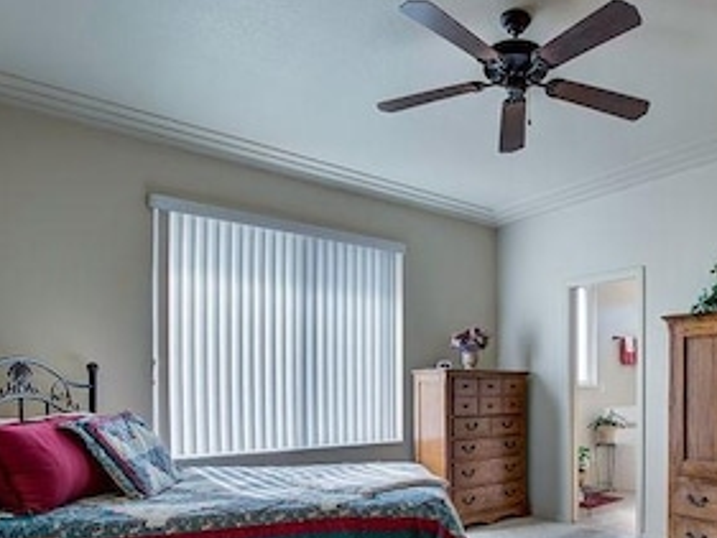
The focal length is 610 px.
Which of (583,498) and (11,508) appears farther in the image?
(583,498)

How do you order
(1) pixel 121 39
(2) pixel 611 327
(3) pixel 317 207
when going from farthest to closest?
(2) pixel 611 327 → (3) pixel 317 207 → (1) pixel 121 39

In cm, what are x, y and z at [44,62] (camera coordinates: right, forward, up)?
(-146, 387, 97)

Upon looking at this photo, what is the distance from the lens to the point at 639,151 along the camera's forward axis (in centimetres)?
415

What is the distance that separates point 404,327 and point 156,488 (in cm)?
271

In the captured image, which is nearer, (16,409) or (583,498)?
(16,409)

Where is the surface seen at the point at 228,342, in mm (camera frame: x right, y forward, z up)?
(-838, 4702, -570)

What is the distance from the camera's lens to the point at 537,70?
9.16 ft

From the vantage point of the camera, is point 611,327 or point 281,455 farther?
point 611,327

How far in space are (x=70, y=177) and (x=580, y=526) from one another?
14.4 feet

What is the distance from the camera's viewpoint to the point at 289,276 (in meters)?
5.00

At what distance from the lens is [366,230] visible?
5385 millimetres

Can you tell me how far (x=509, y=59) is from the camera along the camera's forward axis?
9.18ft

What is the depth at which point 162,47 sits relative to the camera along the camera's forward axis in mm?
3561

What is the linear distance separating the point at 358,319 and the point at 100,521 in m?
2.87

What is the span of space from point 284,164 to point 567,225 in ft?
7.65

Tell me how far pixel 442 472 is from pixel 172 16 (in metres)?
3.46

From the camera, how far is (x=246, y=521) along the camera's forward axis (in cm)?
269

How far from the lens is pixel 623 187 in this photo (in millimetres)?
4680

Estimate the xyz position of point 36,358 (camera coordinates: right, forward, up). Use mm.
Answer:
(-1748, 4122, -579)

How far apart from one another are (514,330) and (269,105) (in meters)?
2.93

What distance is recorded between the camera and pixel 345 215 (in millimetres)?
5319

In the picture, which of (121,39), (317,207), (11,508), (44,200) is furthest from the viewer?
(317,207)
